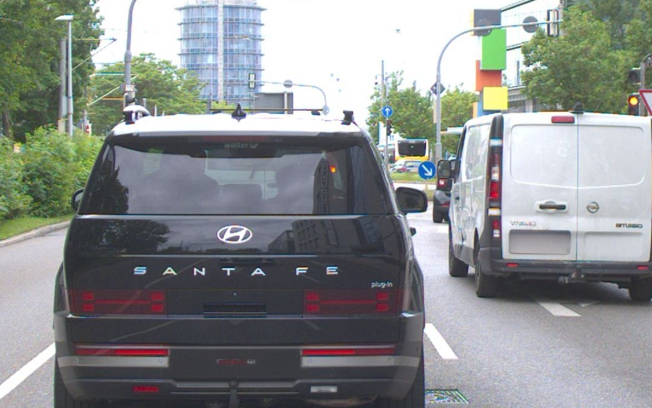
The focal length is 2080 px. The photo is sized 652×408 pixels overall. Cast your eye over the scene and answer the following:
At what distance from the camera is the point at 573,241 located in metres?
20.6

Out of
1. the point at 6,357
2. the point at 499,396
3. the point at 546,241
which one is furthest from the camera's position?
the point at 546,241

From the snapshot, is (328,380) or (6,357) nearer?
(328,380)

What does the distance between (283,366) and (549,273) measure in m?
11.3

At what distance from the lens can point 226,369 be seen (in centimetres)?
966

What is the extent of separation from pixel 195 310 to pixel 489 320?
10.0 metres

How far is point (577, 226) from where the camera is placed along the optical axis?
20671 millimetres

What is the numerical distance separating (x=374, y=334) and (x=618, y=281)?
37.4 feet

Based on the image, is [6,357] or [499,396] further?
[6,357]

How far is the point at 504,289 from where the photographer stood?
836 inches

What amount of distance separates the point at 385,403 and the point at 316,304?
1.82 feet

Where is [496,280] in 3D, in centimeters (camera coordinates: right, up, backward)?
(177, -79, -2163)

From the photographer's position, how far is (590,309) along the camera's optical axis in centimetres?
2065

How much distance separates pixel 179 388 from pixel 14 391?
4.02 m

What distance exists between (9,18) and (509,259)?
50316mm

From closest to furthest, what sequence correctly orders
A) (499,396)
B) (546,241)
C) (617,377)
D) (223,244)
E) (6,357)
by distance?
(223,244), (499,396), (617,377), (6,357), (546,241)

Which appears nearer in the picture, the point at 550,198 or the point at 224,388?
the point at 224,388

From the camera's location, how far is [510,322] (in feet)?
62.0

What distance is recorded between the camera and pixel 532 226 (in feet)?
68.0

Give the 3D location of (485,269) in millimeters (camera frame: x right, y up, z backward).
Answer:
(1915, -770, -24877)

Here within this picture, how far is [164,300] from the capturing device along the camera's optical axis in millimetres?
9527

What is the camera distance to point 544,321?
62.6 ft

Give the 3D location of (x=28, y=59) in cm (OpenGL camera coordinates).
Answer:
(-1118, 537, -7808)
